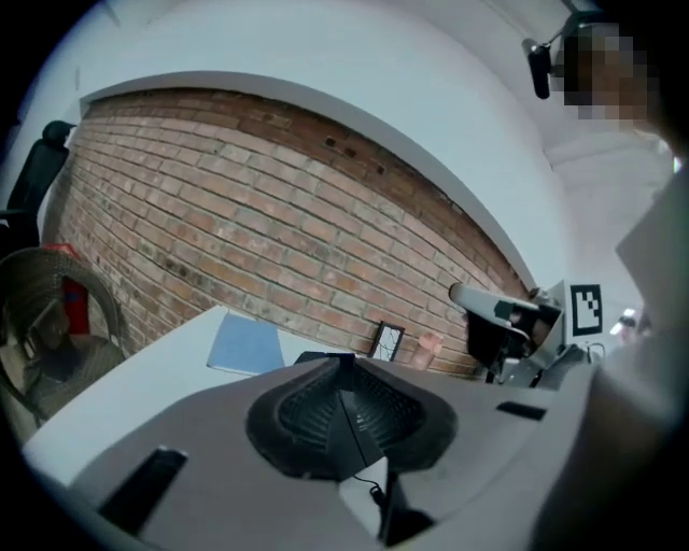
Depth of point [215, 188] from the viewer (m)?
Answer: About 0.384 m.
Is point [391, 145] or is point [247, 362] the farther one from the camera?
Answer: Point [391, 145].
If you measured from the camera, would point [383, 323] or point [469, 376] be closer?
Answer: Point [383, 323].
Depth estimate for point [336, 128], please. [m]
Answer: About 0.443 m.
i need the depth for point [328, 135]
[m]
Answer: About 0.442 m.
